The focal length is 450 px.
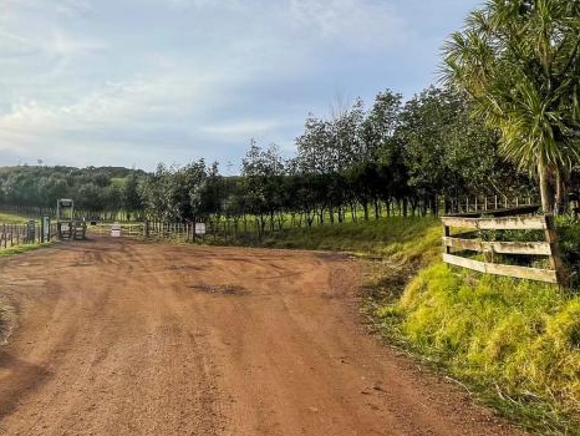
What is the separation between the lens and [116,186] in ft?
207

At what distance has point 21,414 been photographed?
14.7 ft

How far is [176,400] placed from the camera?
5.01m

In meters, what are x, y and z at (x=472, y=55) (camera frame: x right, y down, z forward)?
(3.96, -3.73, 10.51)

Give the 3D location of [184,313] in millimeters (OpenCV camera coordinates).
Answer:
(-2228, 1885, 9022)

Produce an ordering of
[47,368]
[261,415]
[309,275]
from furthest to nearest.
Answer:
[309,275] > [47,368] > [261,415]

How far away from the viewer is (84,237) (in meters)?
33.0

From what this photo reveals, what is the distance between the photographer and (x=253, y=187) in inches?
1315

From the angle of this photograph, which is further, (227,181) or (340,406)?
(227,181)

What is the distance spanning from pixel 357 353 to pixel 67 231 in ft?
112

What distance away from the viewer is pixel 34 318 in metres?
8.34

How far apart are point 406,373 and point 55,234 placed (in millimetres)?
33408

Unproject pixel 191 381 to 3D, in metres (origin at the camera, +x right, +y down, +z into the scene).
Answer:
(-1.28, 1.97, 5.55)

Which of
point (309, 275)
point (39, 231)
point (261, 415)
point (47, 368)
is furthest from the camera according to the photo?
point (39, 231)

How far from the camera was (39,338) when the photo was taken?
7.08 meters

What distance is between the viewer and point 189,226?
117ft

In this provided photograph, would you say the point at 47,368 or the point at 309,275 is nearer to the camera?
the point at 47,368

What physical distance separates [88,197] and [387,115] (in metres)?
43.2

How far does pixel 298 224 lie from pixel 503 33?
23.7 metres

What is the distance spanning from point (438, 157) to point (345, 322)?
15614 mm

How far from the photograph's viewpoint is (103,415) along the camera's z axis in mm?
4553

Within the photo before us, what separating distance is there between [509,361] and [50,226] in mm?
34035

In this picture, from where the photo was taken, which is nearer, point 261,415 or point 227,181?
point 261,415
